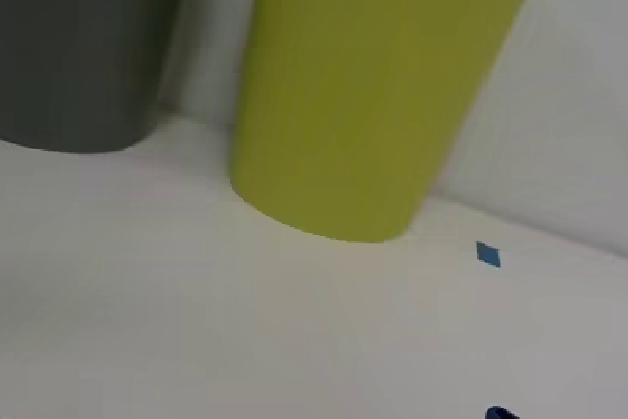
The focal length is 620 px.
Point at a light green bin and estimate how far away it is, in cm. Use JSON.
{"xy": [368, 43], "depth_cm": 38.8}
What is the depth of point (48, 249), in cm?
35.9
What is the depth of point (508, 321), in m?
0.421
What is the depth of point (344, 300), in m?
0.391
